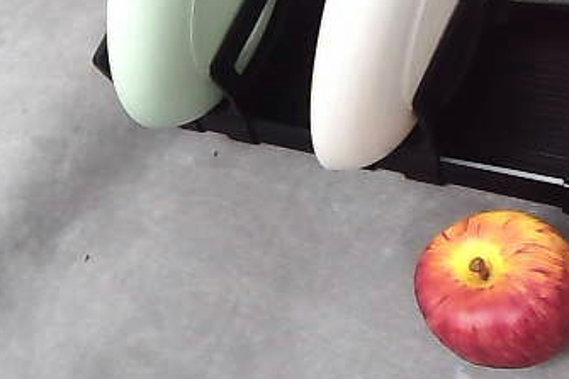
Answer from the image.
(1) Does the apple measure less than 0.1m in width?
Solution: yep
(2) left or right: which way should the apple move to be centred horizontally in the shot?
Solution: left
